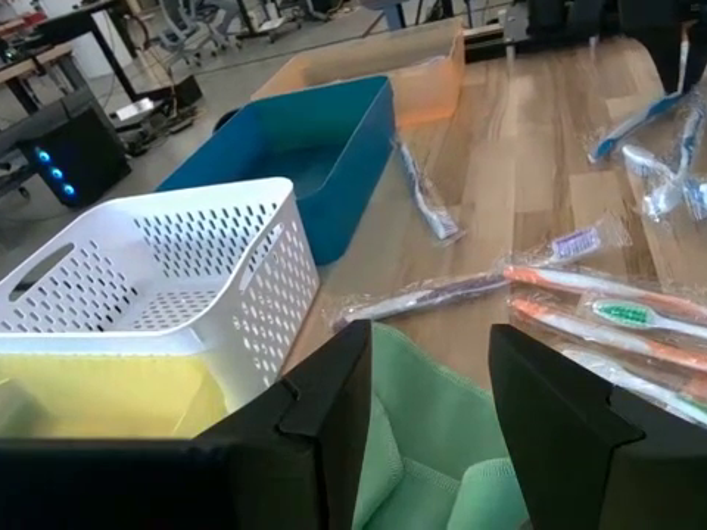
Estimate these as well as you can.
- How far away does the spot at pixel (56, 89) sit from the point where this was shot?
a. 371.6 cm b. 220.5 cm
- a
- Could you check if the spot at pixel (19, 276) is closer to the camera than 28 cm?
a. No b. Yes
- a
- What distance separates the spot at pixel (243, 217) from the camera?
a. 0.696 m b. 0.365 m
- b
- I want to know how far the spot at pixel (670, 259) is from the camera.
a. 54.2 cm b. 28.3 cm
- b
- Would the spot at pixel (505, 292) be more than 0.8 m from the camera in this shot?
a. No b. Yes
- a
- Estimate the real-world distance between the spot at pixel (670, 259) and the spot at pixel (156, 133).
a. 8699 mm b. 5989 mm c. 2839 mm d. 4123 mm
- d
